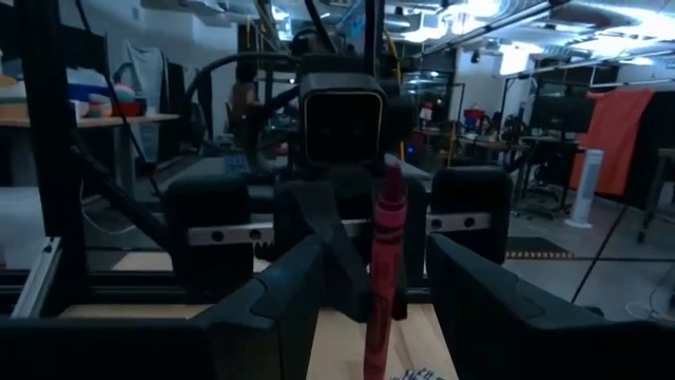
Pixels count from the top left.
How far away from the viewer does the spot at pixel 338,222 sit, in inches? Approximately 6.1 inches.
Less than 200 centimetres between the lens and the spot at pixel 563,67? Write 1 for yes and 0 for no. 0
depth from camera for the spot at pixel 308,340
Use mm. Approximately 89 millimetres.
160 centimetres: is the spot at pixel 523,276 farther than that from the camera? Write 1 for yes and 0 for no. 1
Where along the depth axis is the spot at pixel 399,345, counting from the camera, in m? Approximately 0.478 metres.
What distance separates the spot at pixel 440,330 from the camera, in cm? Approximately 51.7 centimetres.
